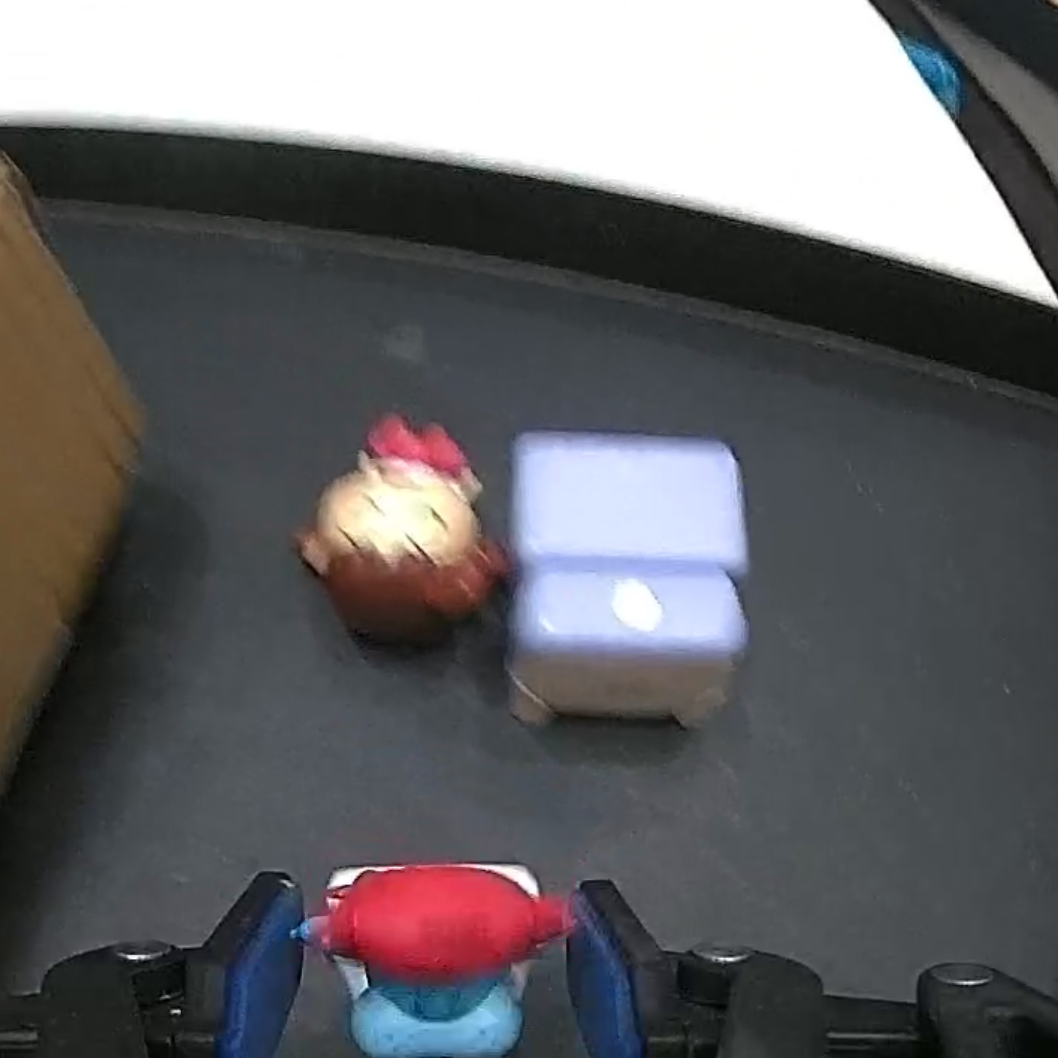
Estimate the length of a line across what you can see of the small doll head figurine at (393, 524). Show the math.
Physical size: about 3.6 cm
Edges: (353, 471), (464, 616)
Size in pixels = sqrt((464 - 353)^2 + (616 - 471)^2) = 183 px
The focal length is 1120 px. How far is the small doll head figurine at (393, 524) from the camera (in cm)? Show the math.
Depth = focal length * physical size / size in pixels = 1120 * 3.6 / 183 = 22.0 cm
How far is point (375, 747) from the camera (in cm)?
22.3
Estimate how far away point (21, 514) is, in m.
0.181
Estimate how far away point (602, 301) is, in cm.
26.6
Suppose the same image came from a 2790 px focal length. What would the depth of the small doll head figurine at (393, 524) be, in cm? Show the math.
Depth = focal length * physical size / size in pixels = 2790 * 3.6 / 183 = 54.9 cm
